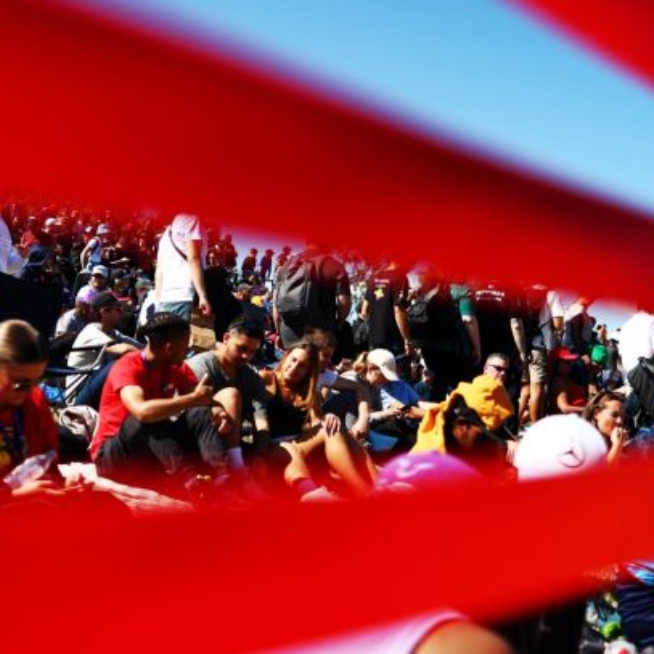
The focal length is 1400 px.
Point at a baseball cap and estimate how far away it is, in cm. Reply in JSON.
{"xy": [559, 447], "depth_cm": 368.6}
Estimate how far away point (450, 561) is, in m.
2.103
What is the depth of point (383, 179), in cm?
205.7
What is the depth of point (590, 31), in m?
2.171
